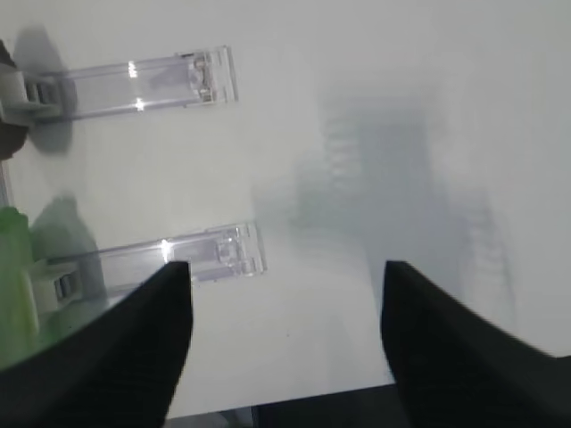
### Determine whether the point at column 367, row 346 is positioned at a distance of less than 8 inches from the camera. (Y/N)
N

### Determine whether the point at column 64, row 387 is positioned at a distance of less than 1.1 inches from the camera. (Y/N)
N

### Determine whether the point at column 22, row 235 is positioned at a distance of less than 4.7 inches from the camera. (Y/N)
N

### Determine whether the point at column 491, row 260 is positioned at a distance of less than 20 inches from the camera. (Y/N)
Y

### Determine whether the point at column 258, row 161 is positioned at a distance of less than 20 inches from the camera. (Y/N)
Y

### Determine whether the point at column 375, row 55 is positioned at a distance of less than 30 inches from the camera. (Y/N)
Y

